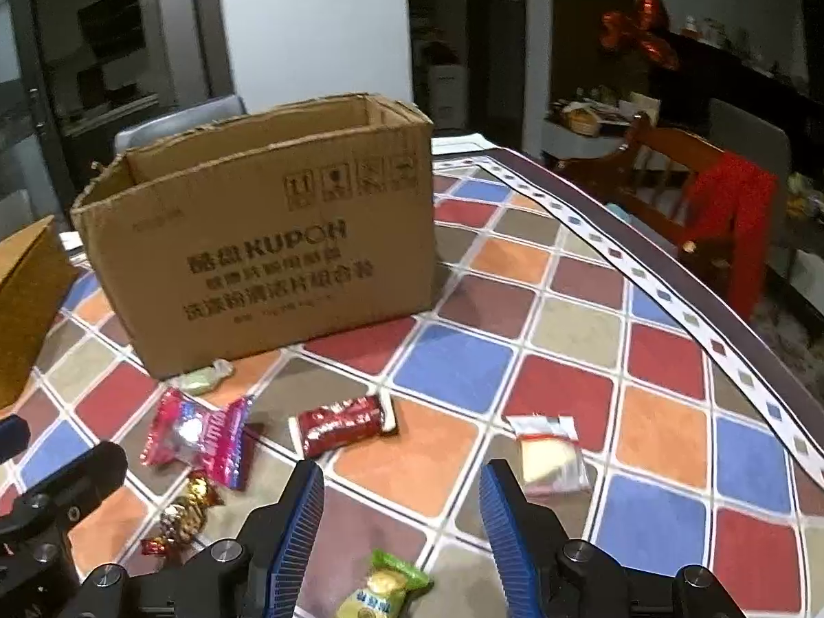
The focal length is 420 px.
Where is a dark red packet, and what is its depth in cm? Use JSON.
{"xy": [343, 425], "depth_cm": 23.9}
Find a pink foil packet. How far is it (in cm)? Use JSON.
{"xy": [198, 432], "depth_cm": 22.4}
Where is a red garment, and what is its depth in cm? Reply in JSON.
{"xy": [732, 212], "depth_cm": 50.6}
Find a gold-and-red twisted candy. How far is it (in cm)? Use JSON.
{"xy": [183, 514], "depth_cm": 19.9}
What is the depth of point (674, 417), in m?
0.242
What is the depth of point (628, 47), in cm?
177.9
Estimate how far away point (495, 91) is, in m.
2.727
